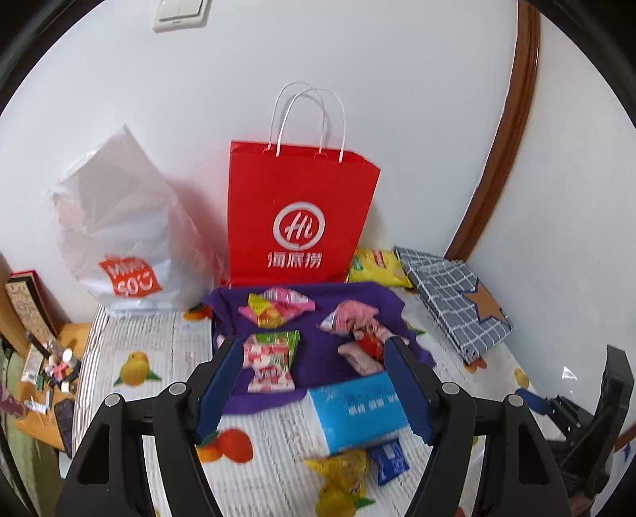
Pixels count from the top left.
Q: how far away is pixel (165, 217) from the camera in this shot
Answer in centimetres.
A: 27.9 centimetres.
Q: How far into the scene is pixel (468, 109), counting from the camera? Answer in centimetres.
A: Depth: 40.2 centimetres.
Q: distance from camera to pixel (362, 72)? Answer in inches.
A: Its depth is about 12.6 inches.
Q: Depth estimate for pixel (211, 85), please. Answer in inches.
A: 10.7 inches, roughly.
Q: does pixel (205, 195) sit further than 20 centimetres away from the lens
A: yes
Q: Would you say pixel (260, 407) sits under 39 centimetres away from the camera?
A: yes
